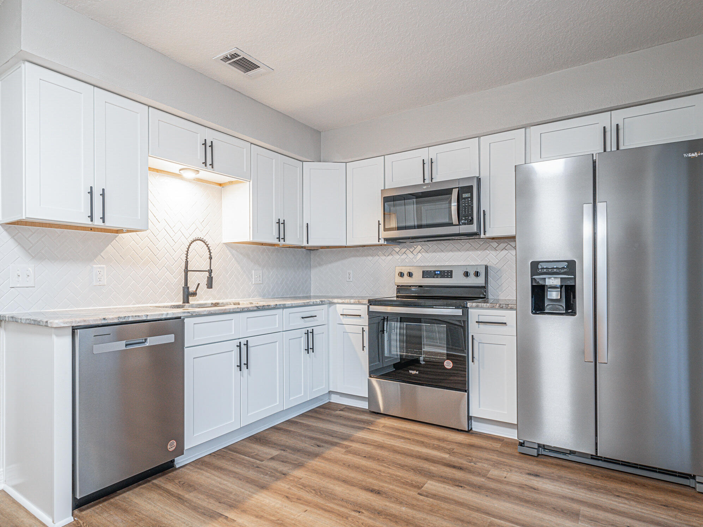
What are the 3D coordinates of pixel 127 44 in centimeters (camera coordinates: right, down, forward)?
(-134, -130, 245)

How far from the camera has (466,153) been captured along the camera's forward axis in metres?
3.66

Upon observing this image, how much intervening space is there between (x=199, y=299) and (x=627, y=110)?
3.30m

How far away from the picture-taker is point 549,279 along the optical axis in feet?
9.50

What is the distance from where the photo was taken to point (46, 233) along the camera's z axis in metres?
2.33

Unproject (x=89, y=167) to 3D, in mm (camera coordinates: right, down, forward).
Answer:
(-1478, -542, 2264)

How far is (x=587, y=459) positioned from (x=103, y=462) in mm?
2770

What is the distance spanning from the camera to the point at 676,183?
2.61 metres

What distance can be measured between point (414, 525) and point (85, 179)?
2.43 metres

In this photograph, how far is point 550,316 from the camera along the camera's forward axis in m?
2.89

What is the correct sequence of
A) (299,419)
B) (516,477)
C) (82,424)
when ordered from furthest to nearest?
(299,419) → (516,477) → (82,424)

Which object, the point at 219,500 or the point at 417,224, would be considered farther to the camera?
the point at 417,224

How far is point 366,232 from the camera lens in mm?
4056

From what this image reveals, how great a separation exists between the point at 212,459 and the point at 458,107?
3.19m

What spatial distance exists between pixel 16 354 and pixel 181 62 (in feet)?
6.75

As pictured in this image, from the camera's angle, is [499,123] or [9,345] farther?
[499,123]

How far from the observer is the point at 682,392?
2.58m

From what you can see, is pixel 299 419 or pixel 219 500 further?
pixel 299 419

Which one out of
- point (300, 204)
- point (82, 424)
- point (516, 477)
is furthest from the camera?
point (300, 204)

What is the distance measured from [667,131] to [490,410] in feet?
7.03

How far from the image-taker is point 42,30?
2.02m

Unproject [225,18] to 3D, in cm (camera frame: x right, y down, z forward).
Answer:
(-72, -137, 239)

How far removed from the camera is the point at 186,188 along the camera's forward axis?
10.8 feet
